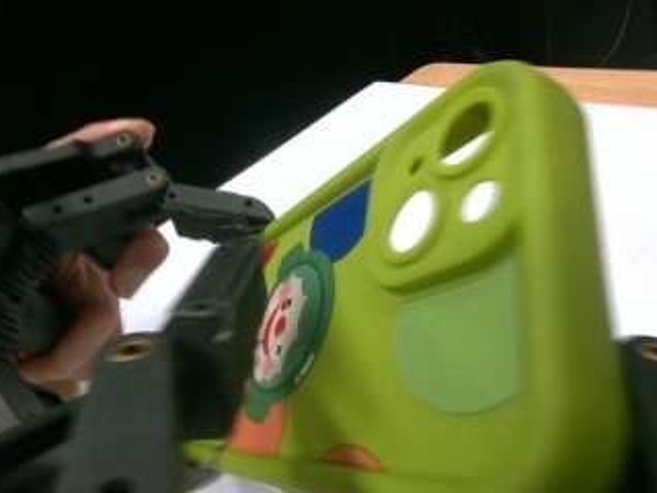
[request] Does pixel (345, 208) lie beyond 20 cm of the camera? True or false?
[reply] false
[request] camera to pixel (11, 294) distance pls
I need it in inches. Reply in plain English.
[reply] The range from the camera to pixel (11, 294) is 5.6 in.
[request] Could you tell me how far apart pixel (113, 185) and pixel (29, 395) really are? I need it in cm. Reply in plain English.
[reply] A straight line from pixel (113, 185) to pixel (29, 395) would be 7.1 cm long.
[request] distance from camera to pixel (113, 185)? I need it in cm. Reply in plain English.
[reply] Measured from the camera, pixel (113, 185) is 15.4 cm away.
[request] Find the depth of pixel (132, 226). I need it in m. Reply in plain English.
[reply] Pixel (132, 226) sits 0.165 m from the camera.
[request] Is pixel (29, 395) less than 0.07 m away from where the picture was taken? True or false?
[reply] false
